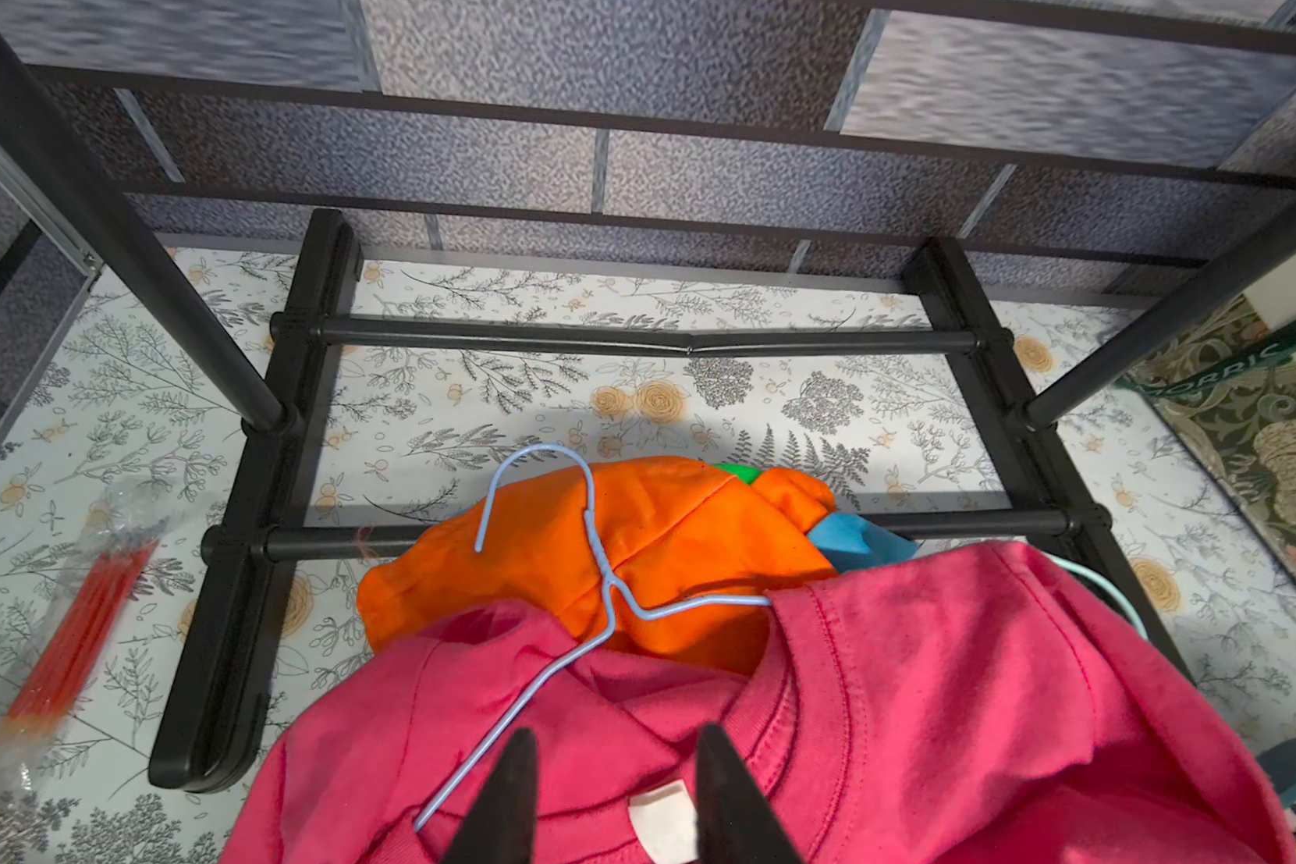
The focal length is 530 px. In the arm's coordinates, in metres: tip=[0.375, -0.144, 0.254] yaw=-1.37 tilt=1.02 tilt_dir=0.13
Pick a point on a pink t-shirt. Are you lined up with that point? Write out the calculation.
Pink t-shirt: at (906, 755)
Where the gripper would land if it went straight down: (571, 770)
Error right in the image ~ 0.127 m
Error up in the image ~ 0.004 m
Image right, in the arm's axes = (cos(yaw), sin(yaw)) = (cos(-1.37), sin(-1.37)) = (0.199, -0.980)
Image up, in the arm's axes = (-sin(yaw), cos(yaw)) = (0.980, 0.199)
Move = error right * image right + error up * image up = 0.127 * (0.199, -0.980) + 0.004 * (0.980, 0.199) = (0.029, -0.124) m
New position = tip + move = (0.375, -0.144) + (0.029, -0.124) = (0.404, -0.268) m
Length of the move = sqrt(0.029**2 + (-0.124)**2) = 0.127 m
Lined up (within 0.02 m)? 0.127 >= 0.02, so no
